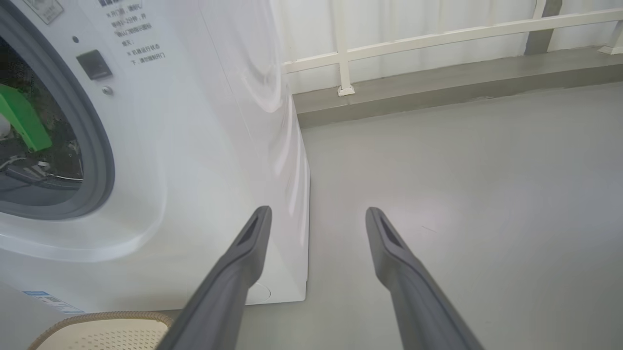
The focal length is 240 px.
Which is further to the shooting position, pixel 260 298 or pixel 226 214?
pixel 260 298

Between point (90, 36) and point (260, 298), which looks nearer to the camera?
point (90, 36)

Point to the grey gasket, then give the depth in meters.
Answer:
(100, 161), 0.270 meters

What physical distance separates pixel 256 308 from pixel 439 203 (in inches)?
20.31

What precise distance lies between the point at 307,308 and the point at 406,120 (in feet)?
2.735

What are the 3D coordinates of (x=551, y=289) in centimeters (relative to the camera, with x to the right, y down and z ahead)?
(44.3, 17.4, 41.5)

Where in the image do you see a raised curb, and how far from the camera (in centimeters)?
(438, 92), 97.4 centimeters

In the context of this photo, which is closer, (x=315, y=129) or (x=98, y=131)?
(x=98, y=131)

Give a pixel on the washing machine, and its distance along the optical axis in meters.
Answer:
(195,146), 0.236 meters

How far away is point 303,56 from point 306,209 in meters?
0.810

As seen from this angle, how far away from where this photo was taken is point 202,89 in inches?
7.94

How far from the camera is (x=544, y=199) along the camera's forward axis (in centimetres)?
56.4

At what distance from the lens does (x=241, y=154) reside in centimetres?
25.8

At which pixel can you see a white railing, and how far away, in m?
(413, 41), 0.980 m

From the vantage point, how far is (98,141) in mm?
254

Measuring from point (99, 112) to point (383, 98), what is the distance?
0.984 metres

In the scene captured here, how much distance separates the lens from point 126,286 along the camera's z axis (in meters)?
0.431

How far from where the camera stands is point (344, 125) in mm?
1043

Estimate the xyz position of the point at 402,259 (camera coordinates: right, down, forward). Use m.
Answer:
(0.030, 0.021, 0.079)

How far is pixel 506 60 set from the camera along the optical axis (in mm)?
1076

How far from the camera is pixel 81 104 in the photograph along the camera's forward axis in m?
0.227
